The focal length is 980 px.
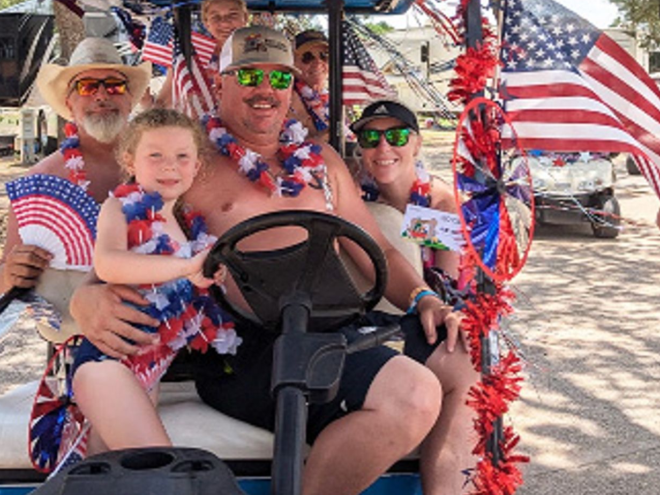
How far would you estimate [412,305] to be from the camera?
9.94 feet

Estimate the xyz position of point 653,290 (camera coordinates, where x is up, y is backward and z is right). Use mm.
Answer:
(-359, -8066, 2697)

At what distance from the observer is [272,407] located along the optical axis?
2.55 meters

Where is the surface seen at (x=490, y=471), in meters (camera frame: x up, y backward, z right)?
(-0.47, -2.09, 0.34)

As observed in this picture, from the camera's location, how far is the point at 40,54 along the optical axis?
1194 cm

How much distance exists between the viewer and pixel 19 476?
2567mm

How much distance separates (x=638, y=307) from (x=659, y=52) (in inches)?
1209

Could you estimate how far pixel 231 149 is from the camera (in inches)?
126

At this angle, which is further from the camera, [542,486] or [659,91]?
[542,486]

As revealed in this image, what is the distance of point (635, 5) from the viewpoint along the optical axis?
79.7 feet

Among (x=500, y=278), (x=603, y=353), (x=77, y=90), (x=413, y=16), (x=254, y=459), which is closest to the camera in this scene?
(x=500, y=278)

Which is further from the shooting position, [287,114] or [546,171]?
[287,114]

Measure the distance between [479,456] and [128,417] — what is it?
0.84 metres

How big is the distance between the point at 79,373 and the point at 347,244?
0.90m

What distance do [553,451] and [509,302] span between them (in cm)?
264

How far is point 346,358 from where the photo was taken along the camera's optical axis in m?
2.50

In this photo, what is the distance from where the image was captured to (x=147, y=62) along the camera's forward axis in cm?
446

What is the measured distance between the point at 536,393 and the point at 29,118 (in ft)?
49.9

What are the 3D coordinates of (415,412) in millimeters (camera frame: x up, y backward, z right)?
(-410, -2465, 214)

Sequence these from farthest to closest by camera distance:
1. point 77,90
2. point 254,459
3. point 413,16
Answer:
point 413,16 > point 77,90 > point 254,459

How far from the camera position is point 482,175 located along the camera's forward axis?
2189mm

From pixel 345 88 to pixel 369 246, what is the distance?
253cm

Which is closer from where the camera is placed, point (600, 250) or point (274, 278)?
point (274, 278)
